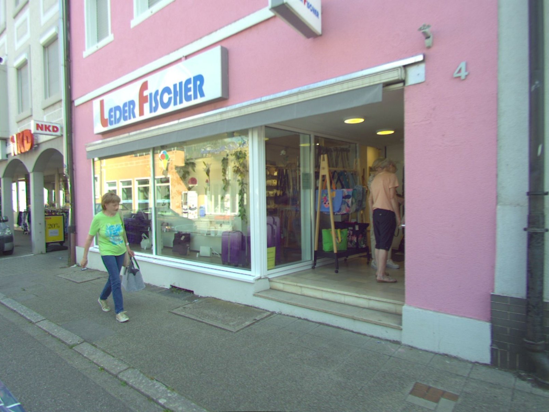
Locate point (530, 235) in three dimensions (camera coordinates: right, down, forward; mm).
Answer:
(2021, 223, 2822)

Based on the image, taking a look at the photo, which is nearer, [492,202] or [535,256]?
[535,256]

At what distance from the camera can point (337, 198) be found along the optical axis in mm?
5243

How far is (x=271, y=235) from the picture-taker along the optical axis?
4.83m

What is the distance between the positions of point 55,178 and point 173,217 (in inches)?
508

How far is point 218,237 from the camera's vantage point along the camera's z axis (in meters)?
6.40

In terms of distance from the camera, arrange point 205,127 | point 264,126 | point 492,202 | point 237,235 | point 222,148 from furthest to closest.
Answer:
point 222,148 → point 237,235 → point 205,127 → point 264,126 → point 492,202

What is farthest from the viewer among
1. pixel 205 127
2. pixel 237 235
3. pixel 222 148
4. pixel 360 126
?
pixel 222 148

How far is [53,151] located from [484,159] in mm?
10575

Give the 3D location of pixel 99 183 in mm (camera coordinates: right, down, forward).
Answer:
(-4077, -516, 7777)

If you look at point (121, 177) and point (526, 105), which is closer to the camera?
point (526, 105)

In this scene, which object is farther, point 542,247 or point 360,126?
point 360,126

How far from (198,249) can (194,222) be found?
20.6 inches

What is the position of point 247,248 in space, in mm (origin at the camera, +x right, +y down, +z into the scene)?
(-425, 645, 5377)

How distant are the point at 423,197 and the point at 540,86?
3.92 ft

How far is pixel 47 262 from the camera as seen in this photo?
886 centimetres

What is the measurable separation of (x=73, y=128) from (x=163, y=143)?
395 centimetres

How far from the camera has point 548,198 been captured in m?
2.66

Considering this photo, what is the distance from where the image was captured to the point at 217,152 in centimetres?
664

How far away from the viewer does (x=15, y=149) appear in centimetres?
1033

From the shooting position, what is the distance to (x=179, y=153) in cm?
738

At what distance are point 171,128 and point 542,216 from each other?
4.85 meters

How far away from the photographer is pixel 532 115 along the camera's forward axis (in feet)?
9.32
